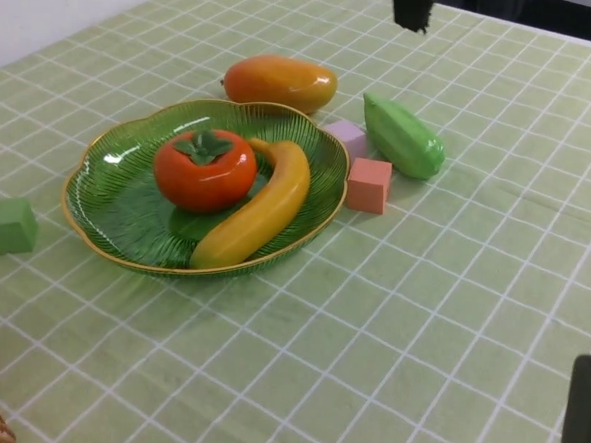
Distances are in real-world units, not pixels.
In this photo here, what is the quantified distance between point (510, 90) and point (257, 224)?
1.333 feet

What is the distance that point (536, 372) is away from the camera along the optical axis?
1.563 feet

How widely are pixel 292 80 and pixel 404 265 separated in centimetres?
24.6

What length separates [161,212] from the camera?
616 mm

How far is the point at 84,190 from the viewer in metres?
0.606

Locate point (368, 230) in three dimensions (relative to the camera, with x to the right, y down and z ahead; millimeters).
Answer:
(67, 8, 601)

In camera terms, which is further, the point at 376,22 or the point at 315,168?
the point at 376,22

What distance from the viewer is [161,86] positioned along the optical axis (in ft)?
2.669

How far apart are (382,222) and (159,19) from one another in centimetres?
52.4

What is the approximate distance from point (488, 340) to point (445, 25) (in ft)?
1.874

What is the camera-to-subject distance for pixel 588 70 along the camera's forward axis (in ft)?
2.664

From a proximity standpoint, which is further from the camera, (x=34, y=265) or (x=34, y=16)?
(x=34, y=16)

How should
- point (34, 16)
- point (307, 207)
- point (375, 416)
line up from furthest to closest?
1. point (34, 16)
2. point (307, 207)
3. point (375, 416)

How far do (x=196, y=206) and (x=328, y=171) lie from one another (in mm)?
124

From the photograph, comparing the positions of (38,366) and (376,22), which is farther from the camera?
(376,22)

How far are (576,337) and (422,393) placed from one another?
0.135 metres

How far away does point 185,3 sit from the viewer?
39.21 inches

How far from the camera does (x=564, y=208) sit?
0.611 meters

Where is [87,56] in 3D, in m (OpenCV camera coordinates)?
(-0.264, -0.211, 0.877)

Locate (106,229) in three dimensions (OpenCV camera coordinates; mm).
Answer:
(-163, 7, 591)

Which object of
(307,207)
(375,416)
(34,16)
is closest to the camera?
(375,416)

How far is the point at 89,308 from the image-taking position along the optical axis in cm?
54.6

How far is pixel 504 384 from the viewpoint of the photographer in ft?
1.547
